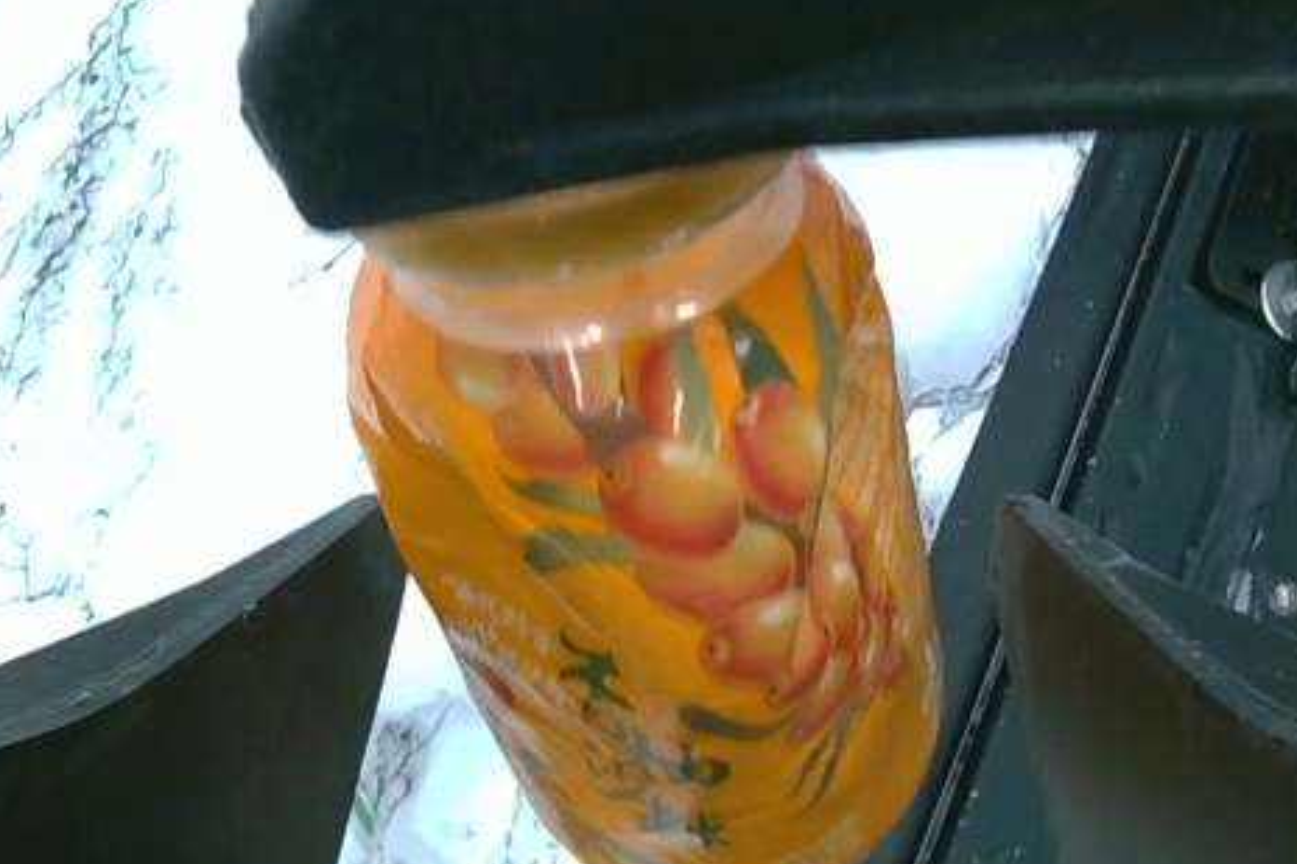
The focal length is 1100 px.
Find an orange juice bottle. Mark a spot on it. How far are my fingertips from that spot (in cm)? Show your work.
Where the fingertips would meet: at (695, 523), depth ≈ 14.9 cm
Orange juice bottle: at (627, 406), depth ≈ 8.8 cm
Forward = object depth - fingertip depth = 8.8 - 14.9 = -6.1 cm
Right of the fingertips ≈ -0.3 cm
Down from the fingertips ≈ -1.7 cm
Distance = sqrt(forward^2 + right^2 + down^2) = sqrt((-6.1)^2 + (-0.3)^2 + (-1.7)^2) = 6.3 cm
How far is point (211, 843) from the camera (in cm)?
9.7
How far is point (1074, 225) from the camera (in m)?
0.358
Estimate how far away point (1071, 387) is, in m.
0.349
